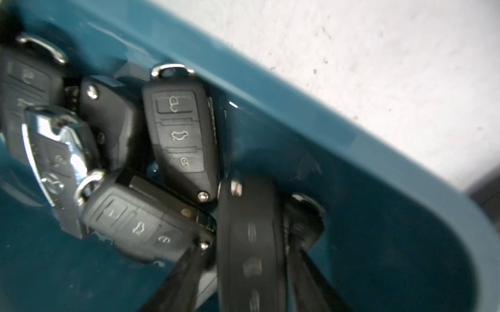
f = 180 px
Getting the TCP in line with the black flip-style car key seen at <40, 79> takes 94 mm left and 81 mm up.
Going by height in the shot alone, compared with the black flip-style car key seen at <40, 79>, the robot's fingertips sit lower.
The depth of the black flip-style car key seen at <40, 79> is 80 mm.
